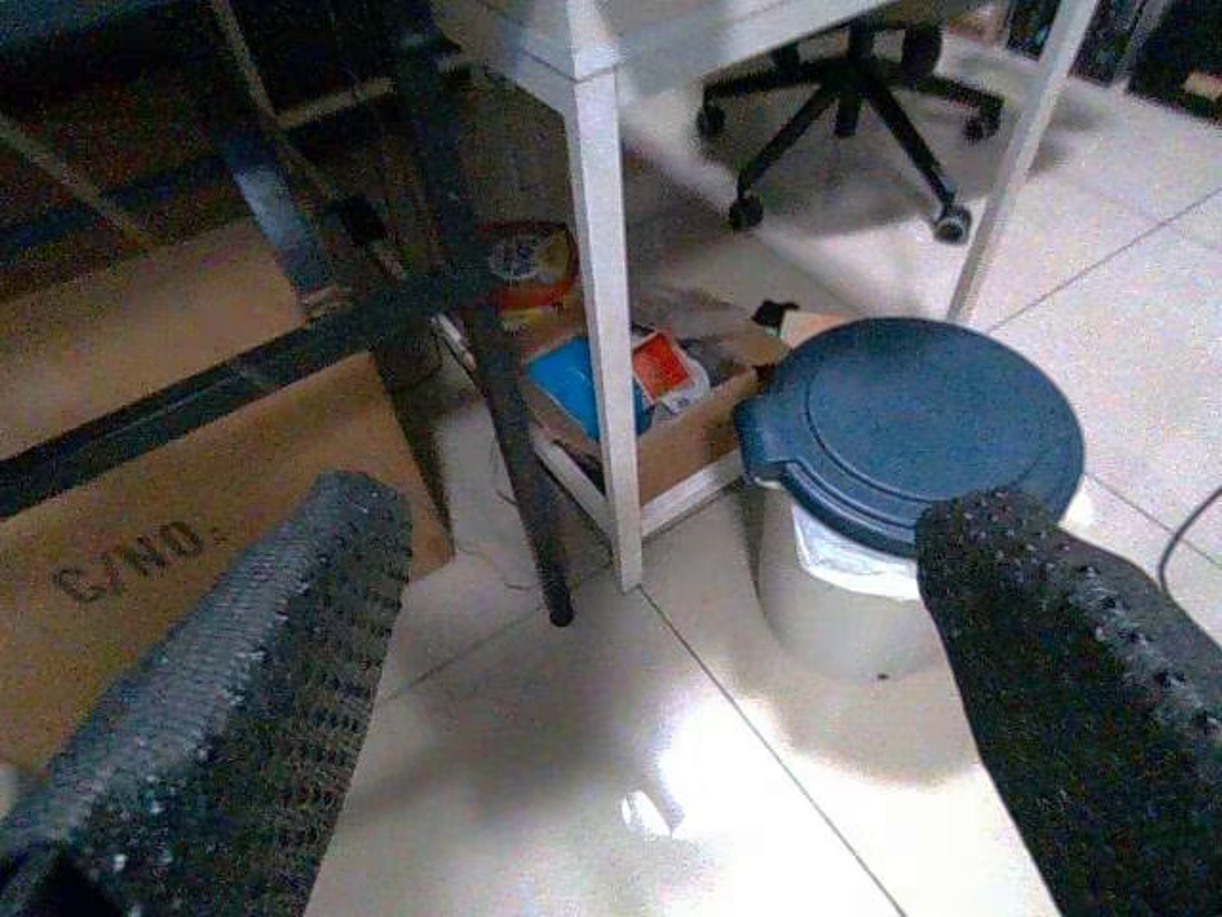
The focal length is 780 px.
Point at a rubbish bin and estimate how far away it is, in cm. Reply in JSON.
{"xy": [909, 430], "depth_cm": 64.3}
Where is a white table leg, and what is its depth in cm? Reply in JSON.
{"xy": [598, 287], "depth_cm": 59.7}
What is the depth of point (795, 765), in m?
0.811
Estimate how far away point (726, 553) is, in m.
0.961
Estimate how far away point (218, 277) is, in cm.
55.0
